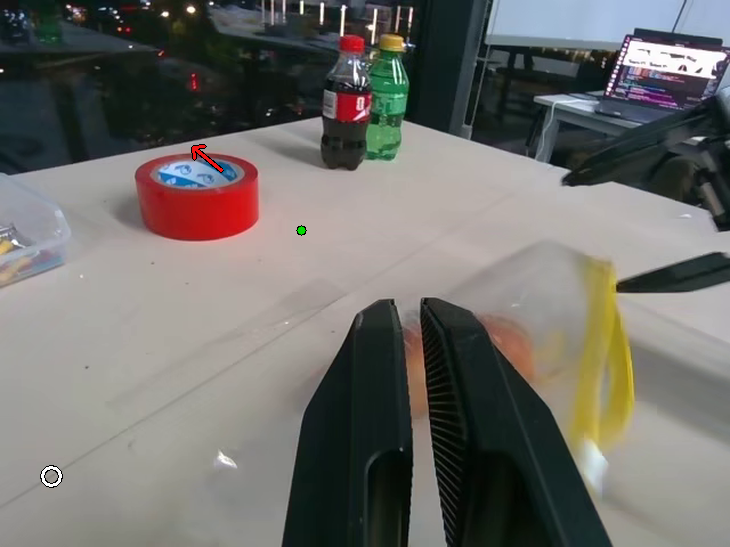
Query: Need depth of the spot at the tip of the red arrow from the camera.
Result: approximately 0.604 m
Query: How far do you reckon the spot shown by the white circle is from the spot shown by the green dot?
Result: approximately 0.280 m
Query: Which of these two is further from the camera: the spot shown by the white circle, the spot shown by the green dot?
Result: the spot shown by the green dot
